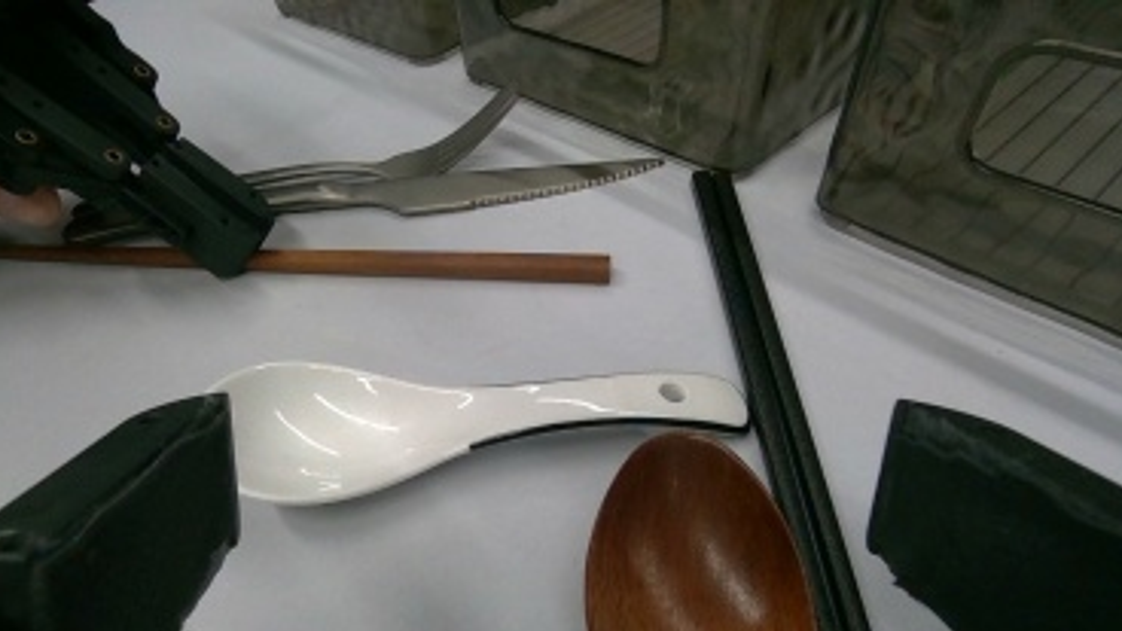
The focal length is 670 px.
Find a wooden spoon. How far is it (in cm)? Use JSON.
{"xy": [696, 605], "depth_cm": 12.7}
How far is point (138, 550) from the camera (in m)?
0.07
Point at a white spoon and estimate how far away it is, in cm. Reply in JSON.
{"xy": [343, 431], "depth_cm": 16.2}
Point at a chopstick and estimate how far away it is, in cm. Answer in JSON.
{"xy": [800, 492], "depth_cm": 14.5}
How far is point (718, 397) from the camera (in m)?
0.16
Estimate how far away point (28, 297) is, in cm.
24.4
